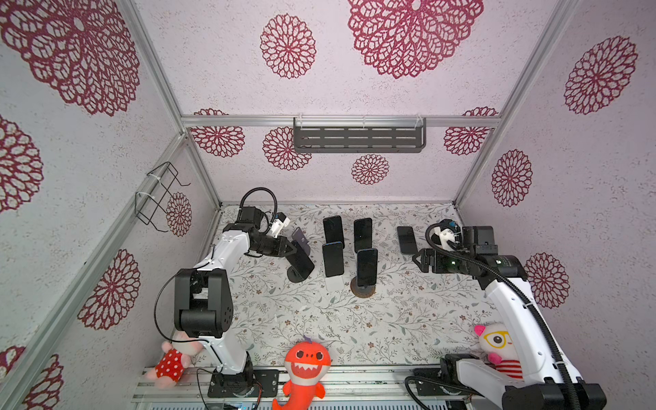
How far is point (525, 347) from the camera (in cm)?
43.1
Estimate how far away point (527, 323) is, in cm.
44.0
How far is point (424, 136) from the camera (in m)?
0.924
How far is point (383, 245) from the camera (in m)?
1.082
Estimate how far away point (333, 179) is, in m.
1.186
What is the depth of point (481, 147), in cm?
105.3
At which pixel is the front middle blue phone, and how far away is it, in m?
(333, 252), 0.880 m
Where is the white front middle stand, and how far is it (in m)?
(335, 284), 0.958 m
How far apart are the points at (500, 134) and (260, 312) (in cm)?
111.3
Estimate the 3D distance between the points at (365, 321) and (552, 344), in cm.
53.6
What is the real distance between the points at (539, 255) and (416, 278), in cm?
39.2
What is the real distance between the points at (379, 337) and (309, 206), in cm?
66.5
